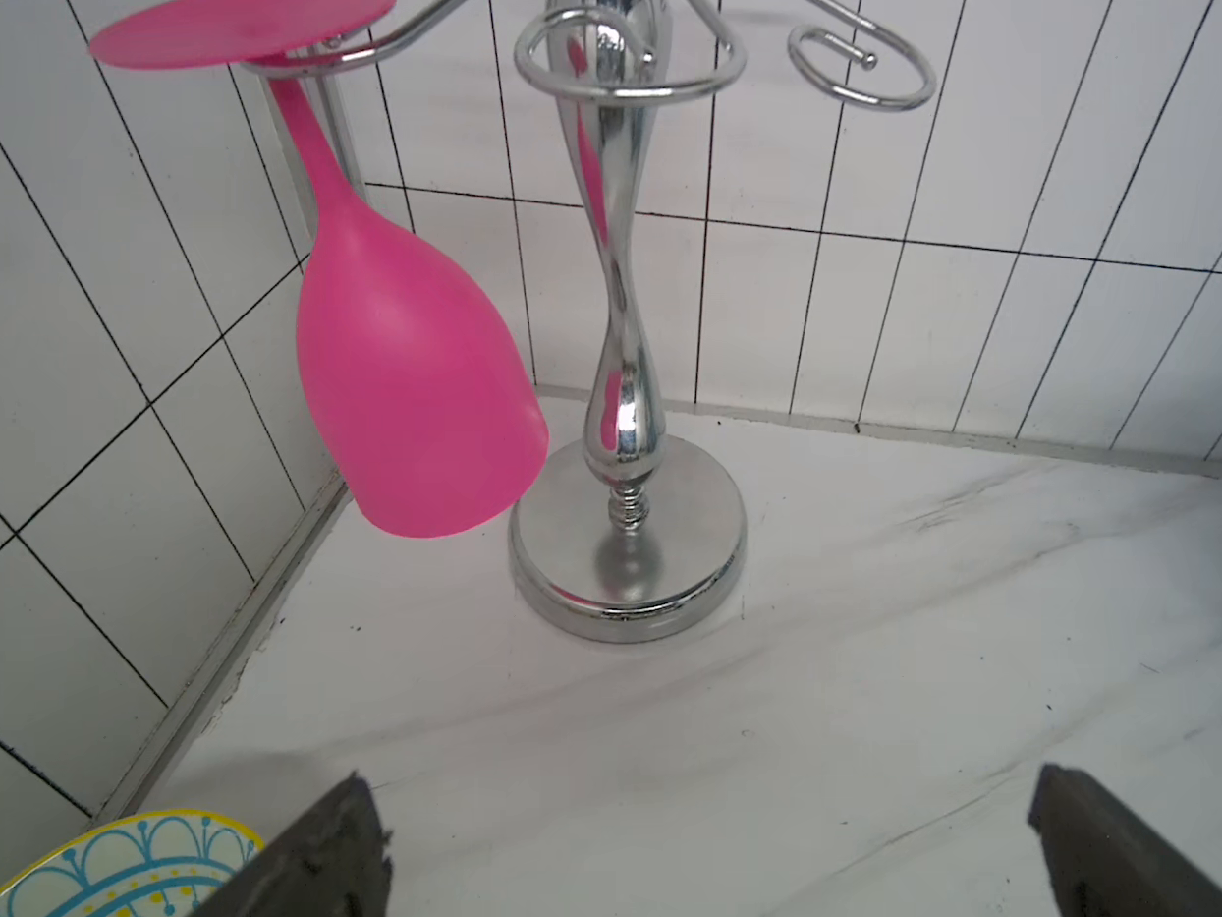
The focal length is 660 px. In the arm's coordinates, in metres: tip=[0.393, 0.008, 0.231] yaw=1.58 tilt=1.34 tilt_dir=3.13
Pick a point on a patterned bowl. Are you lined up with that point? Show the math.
Patterned bowl: at (97, 899)
Going straight down, the gripper lands: below the image
Gap right in the image ≈ -0.204 m
Gap up in the image ≈ 0.040 m
Image right, in the arm's axes = (cos(yaw), sin(yaw)) = (cos(1.58), sin(1.58)) = (-0.009, 1.000)
Image up, in the arm's axes = (-sin(yaw), cos(yaw)) = (-1.000, -0.009)
Move = gap right × image right + gap up × image up = -0.204 × (-0.009, 1.000) + 0.040 × (-1.000, -0.009) = (-0.038, -0.204) m
Target = tip + move = (0.393, 0.008) + (-0.038, -0.204) = (0.355, -0.196) m
Distance to move = √((-0.038)² + (-0.204)²) = 0.208 m
Lined up (within 0.02 m)? 0.208 ≥ 0.02, so no
